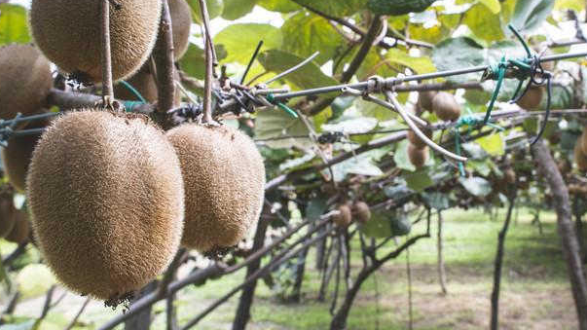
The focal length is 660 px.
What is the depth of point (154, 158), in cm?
23.8
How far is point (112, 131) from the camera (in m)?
0.232
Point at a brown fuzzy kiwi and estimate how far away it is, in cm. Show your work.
Location: (106, 201)
Opposite edges: (96, 111), (114, 298)
Size in pixels = sqrt((114 - 96)**2 + (298 - 111)**2) = 188 px
True size ~ 6.6 cm
Depth = focal length * true size / size in pixels = 660 * 6.6 / 188 = 23.2 cm
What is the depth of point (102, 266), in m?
0.229
